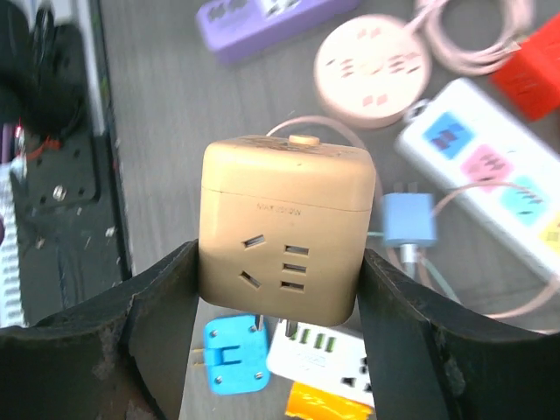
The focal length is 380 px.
- dist the tan cube plug adapter at pixel <286, 232> to the blue flat plug at pixel <231, 354>: 0.245 metres
- estimated 3D distance, the spot at <498, 347> to the spot at <414, 198>: 0.290 metres
- depth reading for the spot at <204, 198>: 0.127 metres
- estimated depth of the spot at <408, 89>: 0.336 metres
- camera depth of the tan cube plug adapter at pixel <286, 232>: 0.122 metres
- the spot at <427, 268> distance to camera: 0.340 metres
- the spot at <20, 143> vs the spot at <498, 347> depth delta: 0.347 metres
- the spot at <414, 198> depth estimate: 0.324 metres
